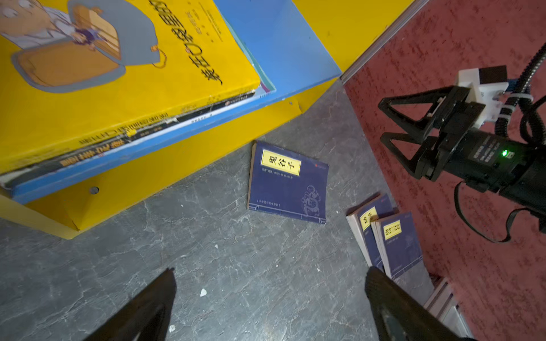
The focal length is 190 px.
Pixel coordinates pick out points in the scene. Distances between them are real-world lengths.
The distance from the spot at pixel (441,89) to the spot at pixel (262,210) is 301 millimetres.
The camera sees the spot at pixel (251,198) at a depth of 354 millimetres.
The camera's distance to the spot at pixel (262,210) is greater than its distance to the spot at pixel (101,74) by 222 millimetres.
The spot at pixel (48,298) sits 203 millimetres from the camera.
